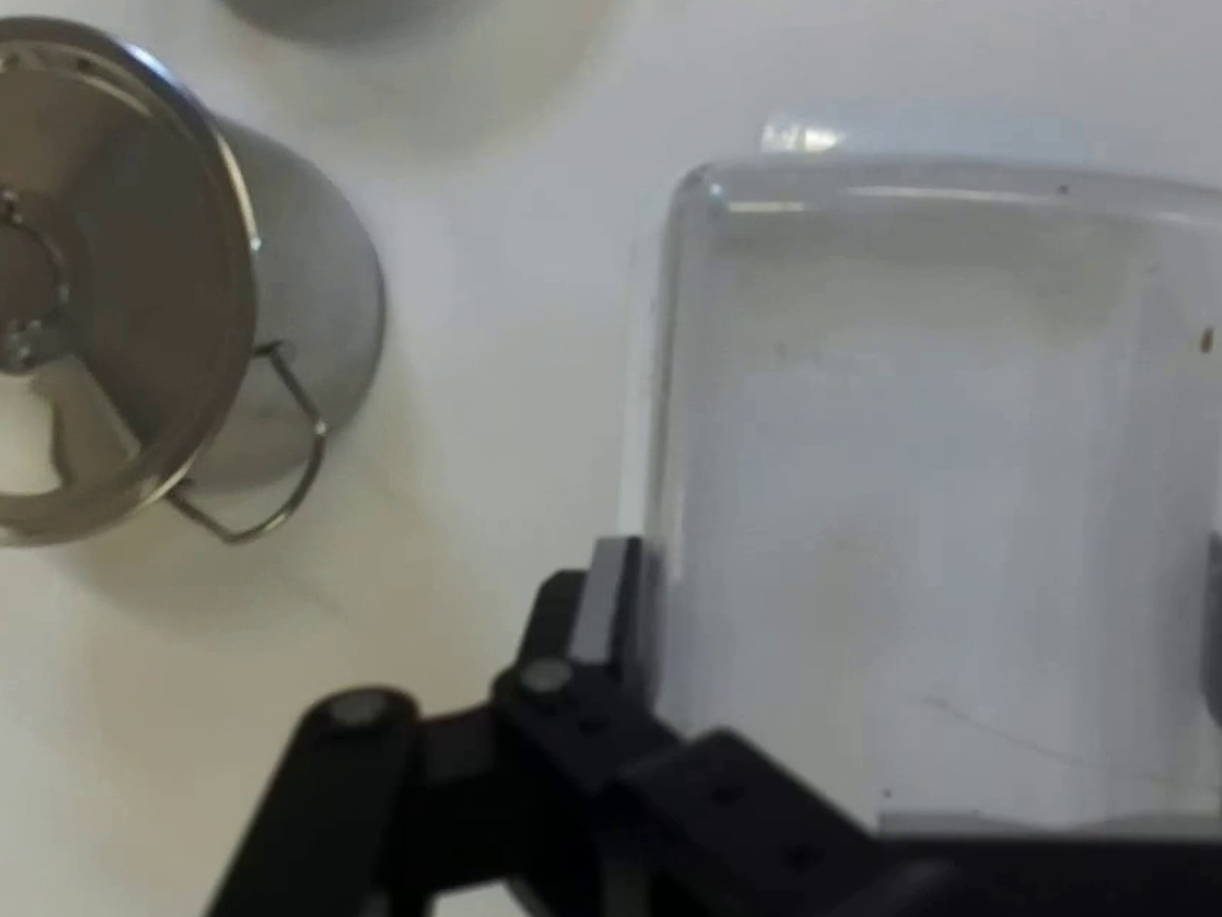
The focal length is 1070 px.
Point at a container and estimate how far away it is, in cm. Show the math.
Location: (88, 284)
Edge pixels: (88, 28), (88, 533)
Size in the image = 533 - 28 = 505 px
Physical size ≈ 9.4 cm
Depth = focal length × physical size / size in the image = 1070 × 9.4 / 505 = 19.9 cm
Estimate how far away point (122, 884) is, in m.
0.28
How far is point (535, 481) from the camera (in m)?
0.26
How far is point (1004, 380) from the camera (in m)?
0.21
